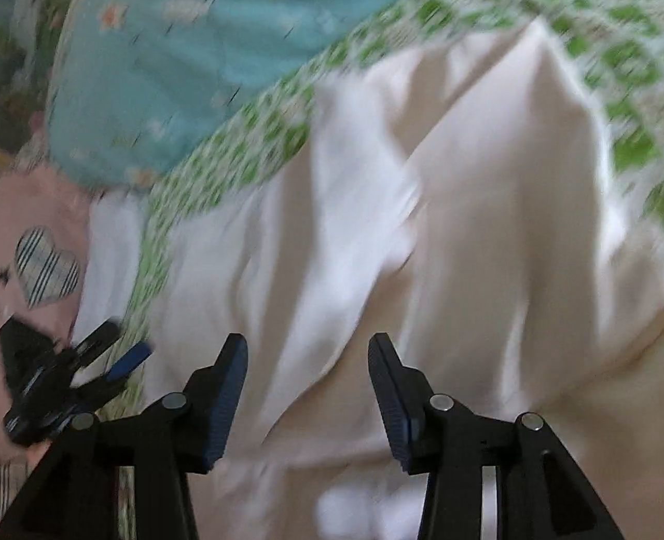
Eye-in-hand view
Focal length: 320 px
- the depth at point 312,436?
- It's about 18 cm away.
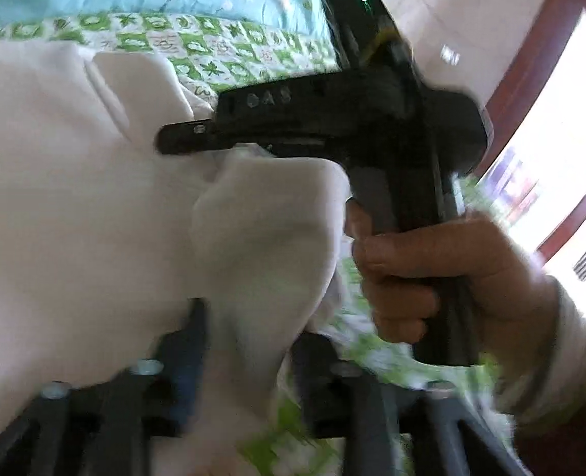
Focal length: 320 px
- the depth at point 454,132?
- It's about 11 cm away.
